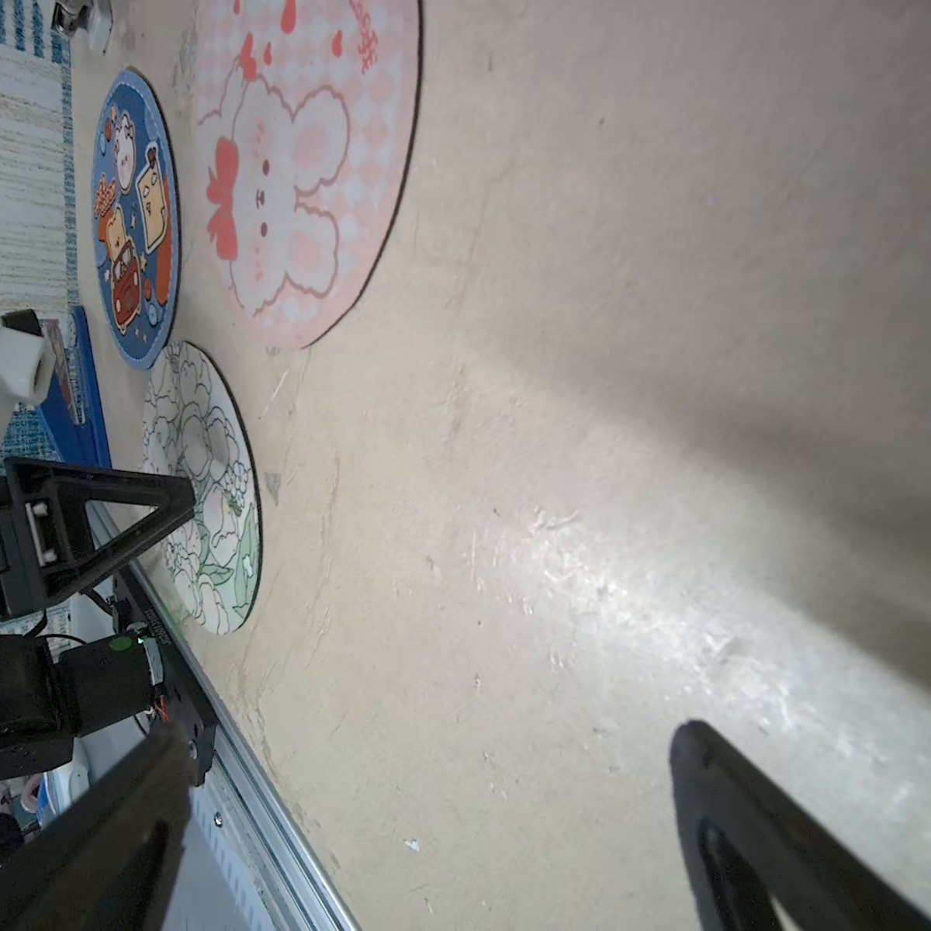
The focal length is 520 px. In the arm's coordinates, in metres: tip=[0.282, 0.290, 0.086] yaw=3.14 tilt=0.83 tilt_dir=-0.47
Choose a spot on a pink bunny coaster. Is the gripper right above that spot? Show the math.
Pink bunny coaster: pixel (309, 69)
Where the gripper would land: (616, 630)
Offset right in the picture ≈ -0.135 m
Offset up in the picture ≈ 0.182 m
Picture right, in the arm's axes = (cos(yaw), sin(yaw)) = (cos(3.14), sin(3.14)) = (-1.000, 0.002)
Picture up, in the arm's axes = (-sin(yaw), cos(yaw)) = (-0.002, -1.000)
Move = offset right × picture right + offset up × picture up = -0.135 × (-1.000, 0.002) + 0.182 × (-0.002, -1.000) = (0.135, -0.182) m
Goal = tip + move = (0.282, 0.290) + (0.135, -0.182) = (0.417, 0.108) m
Distance to move = √(0.135² + (-0.182)²) = 0.227 m
Lined up (within 0.02 m)? 0.227 ≥ 0.02, so no
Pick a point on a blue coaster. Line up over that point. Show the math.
Blue coaster: pixel (138, 218)
Where the gripper would land: (616, 630)
Offset right in the picture ≈ -0.348 m
Offset up in the picture ≈ 0.171 m
Picture right, in the arm's axes = (cos(yaw), sin(yaw)) = (cos(3.14), sin(3.14)) = (-1.000, 0.002)
Picture up, in the arm's axes = (-sin(yaw), cos(yaw)) = (-0.002, -1.000)
Move = offset right × picture right + offset up × picture up = -0.348 × (-1.000, 0.002) + 0.171 × (-0.002, -1.000) = (0.348, -0.172) m
Goal = tip + move = (0.282, 0.290) + (0.348, -0.172) = (0.630, 0.118) m
Distance to move = √(0.348² + (-0.172)²) = 0.388 m
Lined up before the move (within 0.02 m)? 0.388 ≥ 0.02, so no
